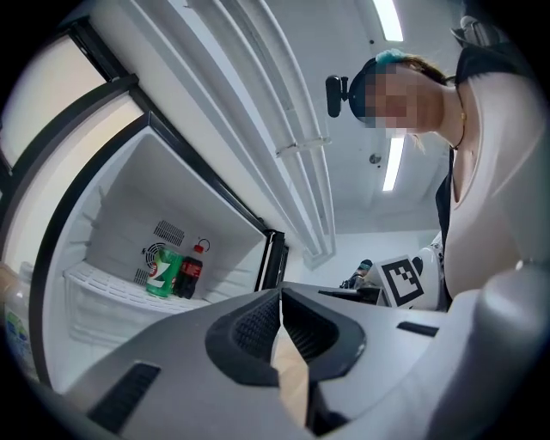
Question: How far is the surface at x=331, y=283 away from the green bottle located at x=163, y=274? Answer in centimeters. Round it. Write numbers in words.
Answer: two hundred eighty-two centimetres

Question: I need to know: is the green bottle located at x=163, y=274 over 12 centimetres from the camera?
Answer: yep

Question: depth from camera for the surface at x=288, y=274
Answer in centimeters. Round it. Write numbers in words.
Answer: one hundred ninety-two centimetres

